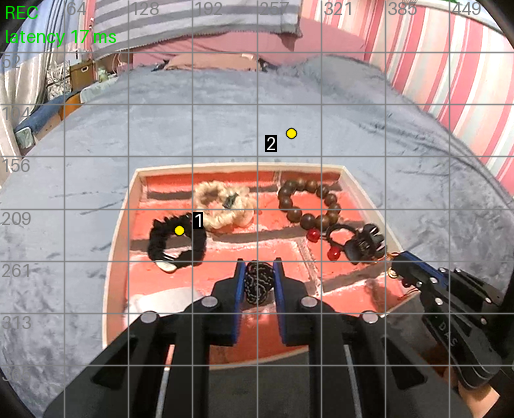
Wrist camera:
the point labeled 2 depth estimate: 0.45 meters
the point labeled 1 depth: 0.22 meters
